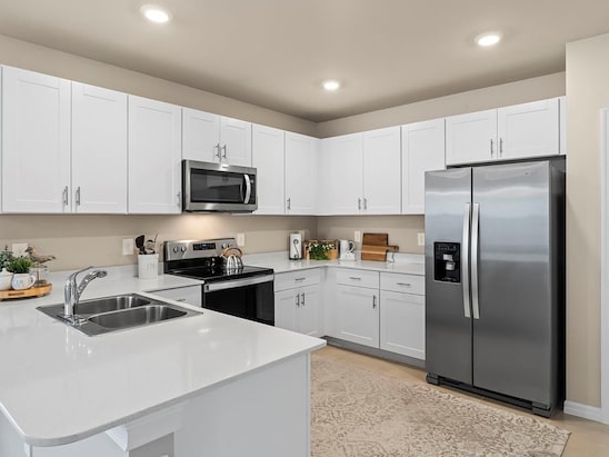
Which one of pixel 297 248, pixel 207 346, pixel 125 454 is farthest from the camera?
pixel 297 248

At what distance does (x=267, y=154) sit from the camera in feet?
13.2

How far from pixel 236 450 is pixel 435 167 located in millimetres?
3040

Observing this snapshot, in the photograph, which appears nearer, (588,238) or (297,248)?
(588,238)

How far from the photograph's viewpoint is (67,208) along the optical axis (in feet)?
8.77

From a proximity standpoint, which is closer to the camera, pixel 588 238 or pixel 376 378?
pixel 588 238

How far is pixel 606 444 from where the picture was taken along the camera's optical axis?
2.41 metres

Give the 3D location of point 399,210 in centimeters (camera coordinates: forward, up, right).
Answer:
(398, 18, 93)

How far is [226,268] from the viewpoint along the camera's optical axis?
11.7ft

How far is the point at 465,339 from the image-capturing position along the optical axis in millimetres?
3054

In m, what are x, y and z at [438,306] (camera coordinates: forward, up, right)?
(3.19, -0.61, 1.06)

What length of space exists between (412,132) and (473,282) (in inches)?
63.5

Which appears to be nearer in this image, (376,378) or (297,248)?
(376,378)

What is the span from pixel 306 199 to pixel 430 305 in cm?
183

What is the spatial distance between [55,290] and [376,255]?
298cm

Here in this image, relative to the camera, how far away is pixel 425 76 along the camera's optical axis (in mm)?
3428

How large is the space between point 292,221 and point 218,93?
1.64m

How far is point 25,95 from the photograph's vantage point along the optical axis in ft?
8.19

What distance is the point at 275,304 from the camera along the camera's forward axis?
3.68 m

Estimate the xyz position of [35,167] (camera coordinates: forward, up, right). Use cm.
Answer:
(254, 38, -167)

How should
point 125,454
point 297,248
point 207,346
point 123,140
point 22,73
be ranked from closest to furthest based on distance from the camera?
point 125,454
point 207,346
point 22,73
point 123,140
point 297,248

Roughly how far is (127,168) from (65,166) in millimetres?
408

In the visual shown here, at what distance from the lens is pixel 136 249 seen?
132 inches
